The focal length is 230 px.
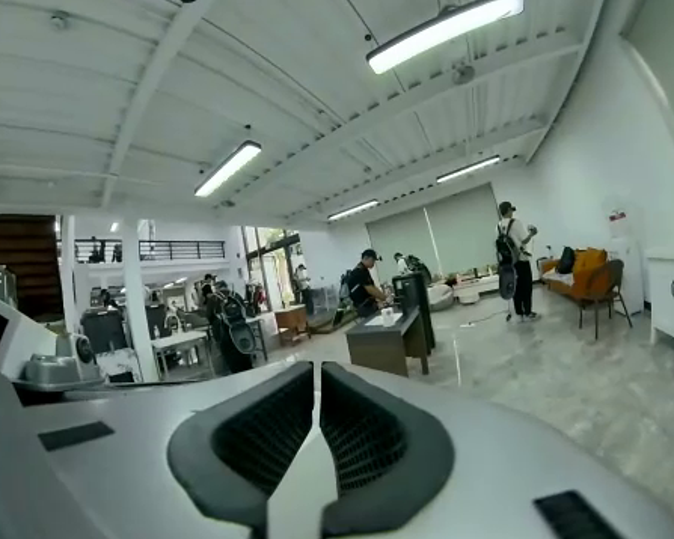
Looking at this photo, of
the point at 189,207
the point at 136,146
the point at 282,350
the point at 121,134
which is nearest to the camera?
the point at 121,134

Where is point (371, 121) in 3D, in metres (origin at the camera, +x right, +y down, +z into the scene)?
(0.397, -1.582, 2.163)

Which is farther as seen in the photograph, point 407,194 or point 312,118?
point 407,194

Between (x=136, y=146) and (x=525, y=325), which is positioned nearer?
(x=136, y=146)

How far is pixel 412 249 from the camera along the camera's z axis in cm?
493.3

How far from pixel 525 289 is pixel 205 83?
430.2cm

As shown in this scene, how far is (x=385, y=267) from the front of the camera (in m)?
5.302

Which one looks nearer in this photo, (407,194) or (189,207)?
(189,207)

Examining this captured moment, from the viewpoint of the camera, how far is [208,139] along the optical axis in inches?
79.03

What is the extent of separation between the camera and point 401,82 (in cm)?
179.3

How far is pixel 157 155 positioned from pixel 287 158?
1.626m

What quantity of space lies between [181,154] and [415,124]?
9.551ft

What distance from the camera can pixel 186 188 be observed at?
2868 millimetres

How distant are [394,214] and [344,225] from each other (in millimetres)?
1136

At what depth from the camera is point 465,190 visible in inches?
172.07

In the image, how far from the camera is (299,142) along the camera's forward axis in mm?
2512

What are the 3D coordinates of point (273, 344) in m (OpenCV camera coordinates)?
(-1.261, 1.527, 4.436)

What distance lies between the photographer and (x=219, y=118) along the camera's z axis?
1757 mm

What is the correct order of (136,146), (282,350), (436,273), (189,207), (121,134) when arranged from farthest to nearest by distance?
1. (436,273)
2. (282,350)
3. (189,207)
4. (136,146)
5. (121,134)

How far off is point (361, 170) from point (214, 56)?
2887 mm

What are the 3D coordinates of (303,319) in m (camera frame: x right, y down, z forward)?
(-0.703, 1.092, 4.841)

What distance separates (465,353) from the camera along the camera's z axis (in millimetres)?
2479

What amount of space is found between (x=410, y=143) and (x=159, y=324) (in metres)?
4.612
